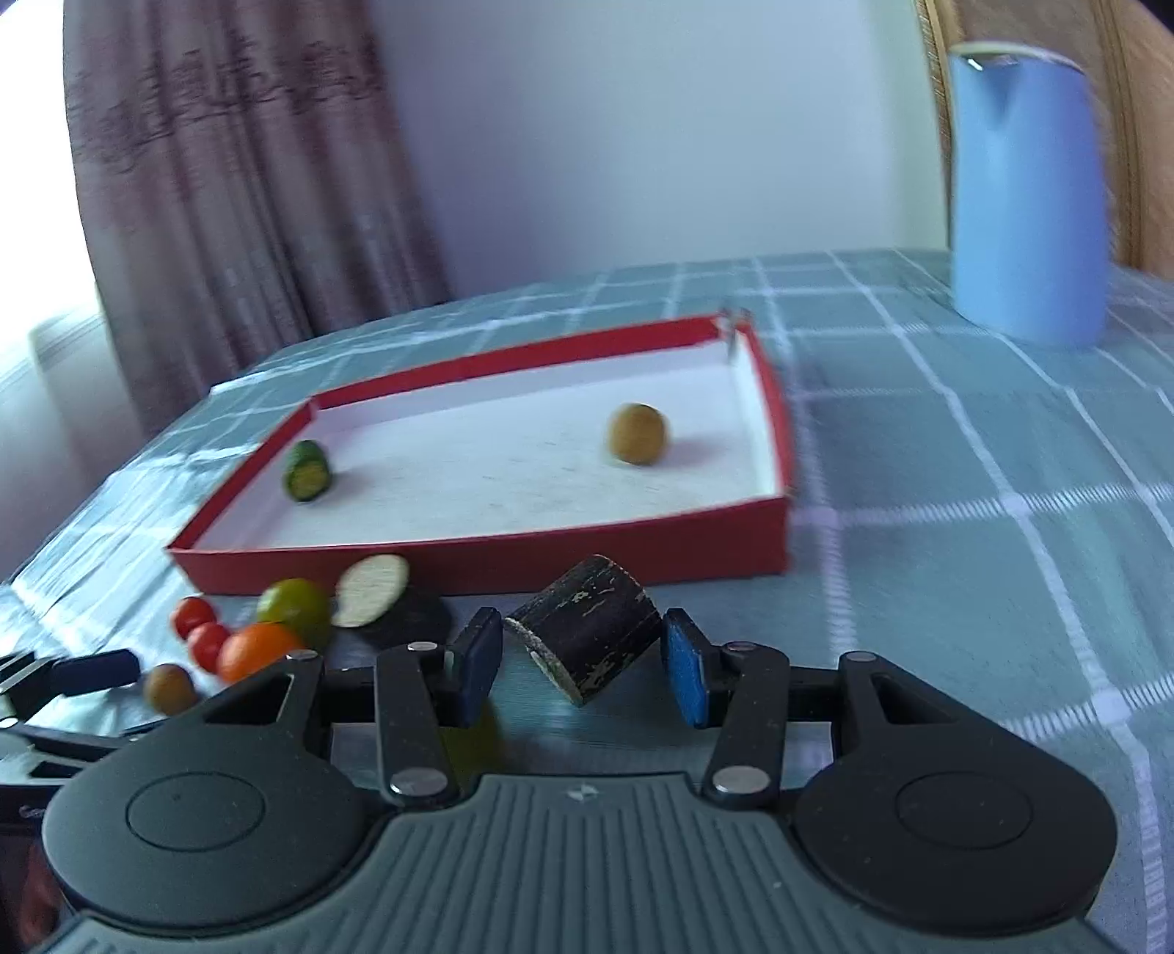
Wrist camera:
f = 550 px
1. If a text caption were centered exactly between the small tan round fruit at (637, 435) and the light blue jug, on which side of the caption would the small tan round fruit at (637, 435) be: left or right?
left
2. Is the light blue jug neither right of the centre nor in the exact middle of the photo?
no
